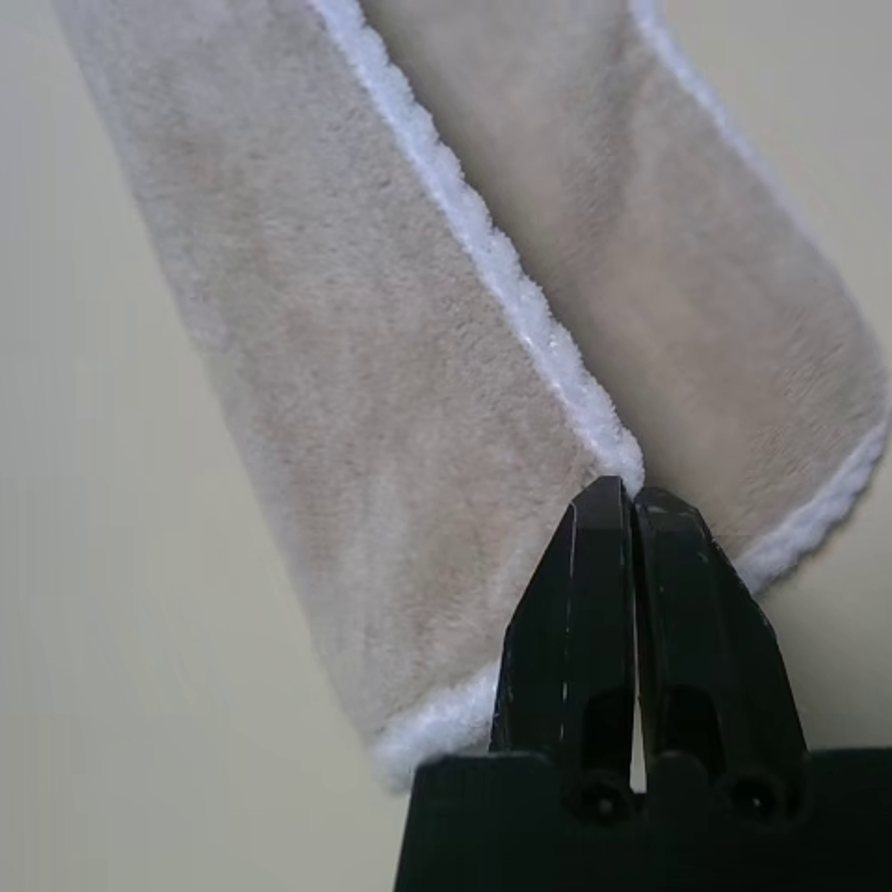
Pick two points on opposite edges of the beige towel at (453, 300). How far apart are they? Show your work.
True size: about 16.1 cm
Opposite edges: (220, 395), (766, 174)
Apparent size = sqrt((766 - 220)^2 + (395 - 174)^2) = 589 px
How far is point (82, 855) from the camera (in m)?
0.167
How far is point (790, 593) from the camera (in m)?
0.175
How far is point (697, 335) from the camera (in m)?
0.187
